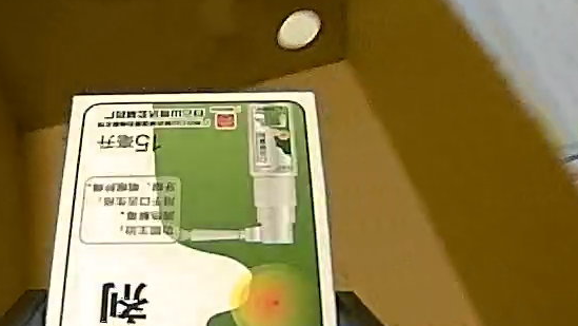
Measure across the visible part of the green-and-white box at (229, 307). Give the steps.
True span ≈ 5.2 cm
Edge pixels: (48, 309), (334, 306)
Apparent span = √((334 - 48)² + (309 - 306)²) = 286 px
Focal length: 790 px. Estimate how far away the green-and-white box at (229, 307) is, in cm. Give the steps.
Depth = focal length · true span / apparent span = 790 · 5.2 / 286 = 14.4 cm
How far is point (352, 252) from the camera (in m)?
0.383
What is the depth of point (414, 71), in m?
0.366
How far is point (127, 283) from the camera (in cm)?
14.3
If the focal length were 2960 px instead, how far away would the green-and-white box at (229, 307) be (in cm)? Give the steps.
Depth = focal length · true span / apparent span = 2960 · 5.2 / 286 = 53.8 cm
